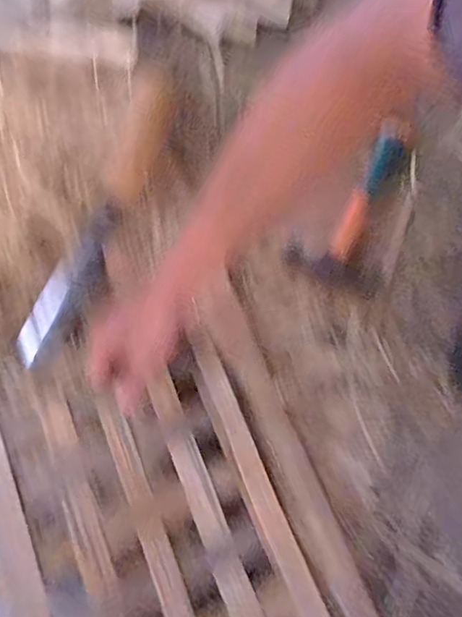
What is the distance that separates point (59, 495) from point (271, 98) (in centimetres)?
48.7

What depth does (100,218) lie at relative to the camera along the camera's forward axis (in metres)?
0.503

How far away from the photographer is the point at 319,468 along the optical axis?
48.0 centimetres

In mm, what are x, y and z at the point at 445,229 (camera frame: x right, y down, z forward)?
(243, -90, 553)

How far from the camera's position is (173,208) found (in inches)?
20.07

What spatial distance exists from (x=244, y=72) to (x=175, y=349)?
0.367 metres

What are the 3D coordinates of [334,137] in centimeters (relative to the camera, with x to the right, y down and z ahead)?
(12.3, -20.5, 56.9)

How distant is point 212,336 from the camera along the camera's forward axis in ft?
1.604

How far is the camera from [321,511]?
1.512ft

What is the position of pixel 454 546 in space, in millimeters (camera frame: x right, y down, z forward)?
(214, 227, 491)

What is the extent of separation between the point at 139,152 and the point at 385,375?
13.95 inches

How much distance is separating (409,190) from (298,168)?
0.130 meters

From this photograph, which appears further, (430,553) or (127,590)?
(430,553)

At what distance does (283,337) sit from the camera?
0.518 metres

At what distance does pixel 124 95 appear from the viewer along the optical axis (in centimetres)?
53.4

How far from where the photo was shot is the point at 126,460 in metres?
0.438

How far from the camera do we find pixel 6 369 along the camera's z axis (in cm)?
48.9

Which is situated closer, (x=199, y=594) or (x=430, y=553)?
(x=199, y=594)

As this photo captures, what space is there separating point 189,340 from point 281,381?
0.338 ft

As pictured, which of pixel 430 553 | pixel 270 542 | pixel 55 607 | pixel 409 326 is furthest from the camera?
pixel 409 326

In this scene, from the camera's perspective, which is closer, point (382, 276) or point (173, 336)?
point (173, 336)

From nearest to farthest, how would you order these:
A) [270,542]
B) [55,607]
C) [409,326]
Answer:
[55,607] → [270,542] → [409,326]

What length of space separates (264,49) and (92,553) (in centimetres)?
59.2
